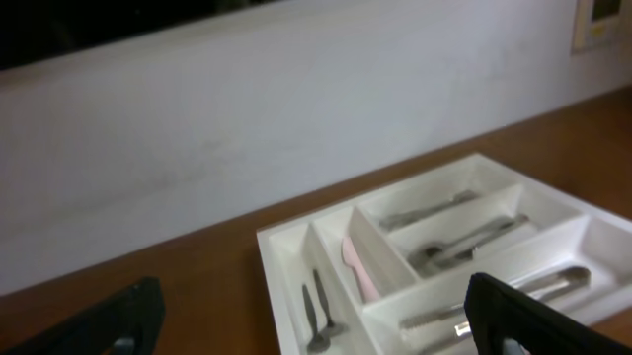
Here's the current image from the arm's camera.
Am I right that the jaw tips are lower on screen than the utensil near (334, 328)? No.
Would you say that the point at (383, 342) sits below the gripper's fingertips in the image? Yes.
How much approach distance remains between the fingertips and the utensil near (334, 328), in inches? 7.8 in.
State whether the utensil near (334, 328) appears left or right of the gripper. The utensil near (334, 328)? right.
